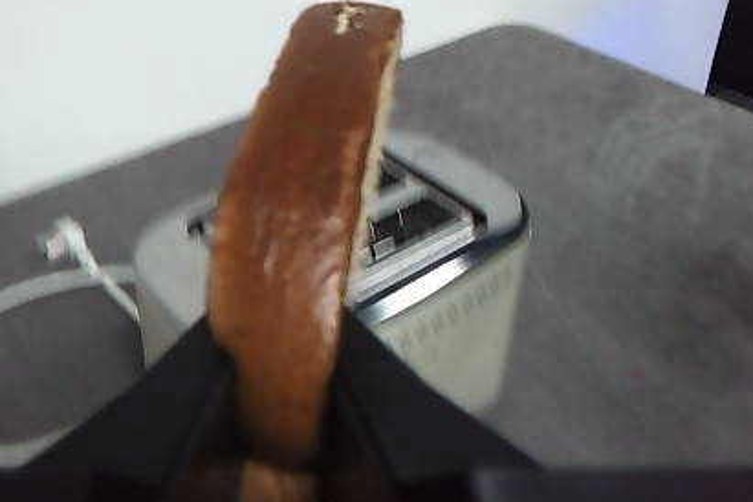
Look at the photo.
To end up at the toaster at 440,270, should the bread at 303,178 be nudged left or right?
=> right
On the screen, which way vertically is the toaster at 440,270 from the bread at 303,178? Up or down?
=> down
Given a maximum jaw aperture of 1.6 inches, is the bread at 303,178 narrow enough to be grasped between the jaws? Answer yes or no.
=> yes
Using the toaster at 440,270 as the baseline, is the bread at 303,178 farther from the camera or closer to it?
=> closer
